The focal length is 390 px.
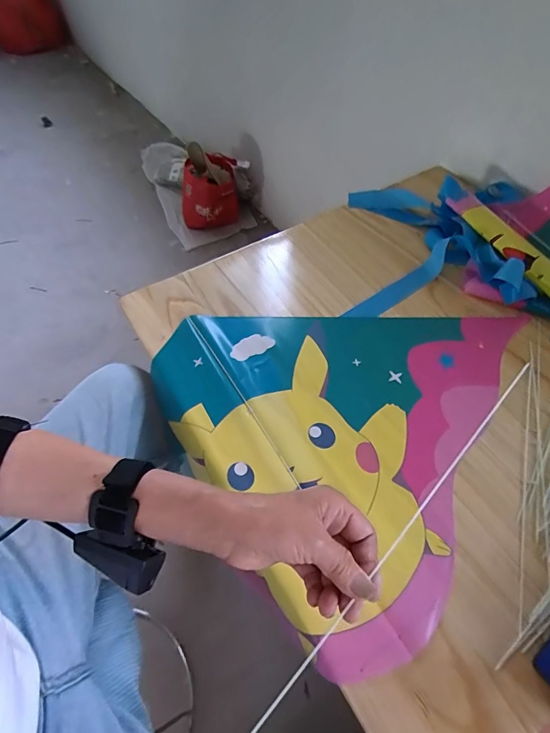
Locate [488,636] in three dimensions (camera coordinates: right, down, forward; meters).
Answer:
(0.215, 0.272, 0.393)

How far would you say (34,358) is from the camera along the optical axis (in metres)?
1.366

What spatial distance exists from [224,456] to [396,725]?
318mm

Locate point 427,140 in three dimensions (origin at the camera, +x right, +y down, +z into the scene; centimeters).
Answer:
(56.8, -83.7, 145.1)

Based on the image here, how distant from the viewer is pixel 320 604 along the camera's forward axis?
0.296m

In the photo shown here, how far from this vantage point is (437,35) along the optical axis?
45.68 inches

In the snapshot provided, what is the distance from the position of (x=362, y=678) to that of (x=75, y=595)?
12.40 inches

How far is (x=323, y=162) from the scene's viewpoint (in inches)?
59.50

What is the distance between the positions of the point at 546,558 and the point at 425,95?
1.432 meters

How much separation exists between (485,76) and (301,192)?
27.66 inches

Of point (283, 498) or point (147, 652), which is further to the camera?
point (147, 652)

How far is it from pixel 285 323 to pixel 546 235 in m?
0.502

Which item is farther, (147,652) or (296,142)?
(296,142)

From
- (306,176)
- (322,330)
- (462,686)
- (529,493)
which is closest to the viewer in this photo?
(462,686)

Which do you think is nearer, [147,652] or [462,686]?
[462,686]

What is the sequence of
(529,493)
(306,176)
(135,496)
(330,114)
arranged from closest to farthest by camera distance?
(135,496)
(529,493)
(330,114)
(306,176)

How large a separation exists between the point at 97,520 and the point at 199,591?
0.690 m

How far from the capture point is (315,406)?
54.6cm

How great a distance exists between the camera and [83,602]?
1.444 feet

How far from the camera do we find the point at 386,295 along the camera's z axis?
0.663m

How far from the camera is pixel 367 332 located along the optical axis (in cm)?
62.0

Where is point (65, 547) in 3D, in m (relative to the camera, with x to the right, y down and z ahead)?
(-0.242, 0.210, 0.452)

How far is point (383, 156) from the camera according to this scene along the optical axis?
4.950 ft
